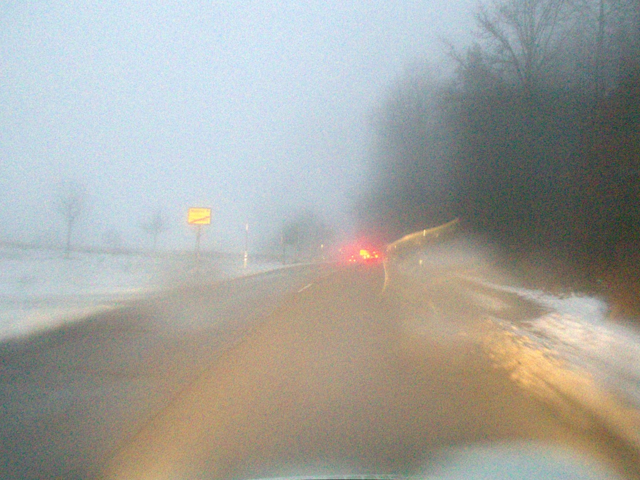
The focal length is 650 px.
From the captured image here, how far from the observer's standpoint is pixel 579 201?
61.0 feet

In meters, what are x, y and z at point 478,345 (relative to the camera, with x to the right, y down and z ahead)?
(2.43, 1.53, 9.81)

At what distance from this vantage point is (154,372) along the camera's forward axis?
288 inches

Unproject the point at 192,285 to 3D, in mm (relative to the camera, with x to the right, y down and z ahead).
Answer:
(-3924, 1343, 20049)

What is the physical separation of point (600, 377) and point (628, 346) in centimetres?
256

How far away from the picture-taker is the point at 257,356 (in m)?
8.36

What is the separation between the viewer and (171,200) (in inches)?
1026

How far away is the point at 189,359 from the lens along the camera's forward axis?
8.10 metres

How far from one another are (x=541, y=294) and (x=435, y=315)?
8.03 metres

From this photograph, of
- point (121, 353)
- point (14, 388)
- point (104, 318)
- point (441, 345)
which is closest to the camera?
point (14, 388)

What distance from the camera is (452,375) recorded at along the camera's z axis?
711cm

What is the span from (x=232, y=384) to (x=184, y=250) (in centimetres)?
1982

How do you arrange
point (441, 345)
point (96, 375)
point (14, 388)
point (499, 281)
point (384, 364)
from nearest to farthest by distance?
point (14, 388)
point (96, 375)
point (384, 364)
point (441, 345)
point (499, 281)

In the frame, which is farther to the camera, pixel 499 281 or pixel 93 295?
pixel 499 281

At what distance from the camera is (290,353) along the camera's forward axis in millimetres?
8634

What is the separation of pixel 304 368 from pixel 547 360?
9.21 ft

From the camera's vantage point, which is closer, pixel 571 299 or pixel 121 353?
pixel 121 353

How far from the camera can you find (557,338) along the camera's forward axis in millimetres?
9404

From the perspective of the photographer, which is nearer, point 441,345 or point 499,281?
point 441,345

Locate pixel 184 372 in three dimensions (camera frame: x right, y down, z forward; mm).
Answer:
(-1520, 1416, 7320)

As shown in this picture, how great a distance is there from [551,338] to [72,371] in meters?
6.59

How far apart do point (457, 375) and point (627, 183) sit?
16.6 m

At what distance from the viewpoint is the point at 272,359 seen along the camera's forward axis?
8.23m
